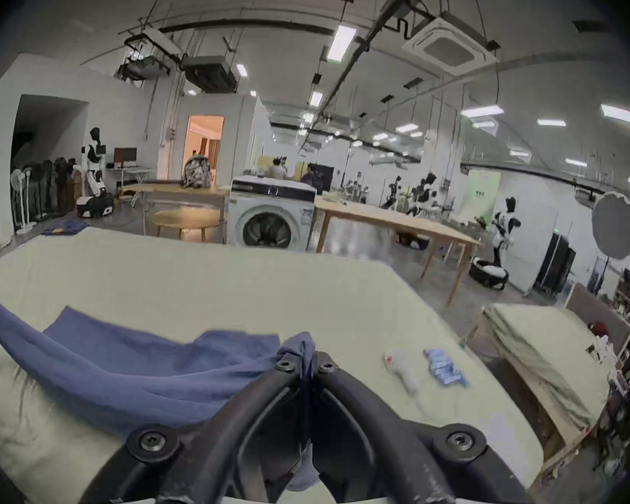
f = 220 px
In this picture, how far from the camera is the spot at pixel [415, 394]? About 37.8 cm
Which of the spot at pixel [238, 339] and the spot at pixel [424, 125] is at the front, depth-wise? The spot at pixel [238, 339]
Does the spot at pixel [119, 214] lie farther from the camera than the spot at pixel [349, 293]? Write 1 for yes and 0 for no. 1
The spot at pixel [170, 369] closer than 20 cm to the lens? Write 1 for yes and 0 for no. 0
need distance the spot at pixel [424, 125] to the spot at pixel [170, 369] About 864.1 cm
Give me the depth of the spot at pixel [443, 233]. About 170.4 cm
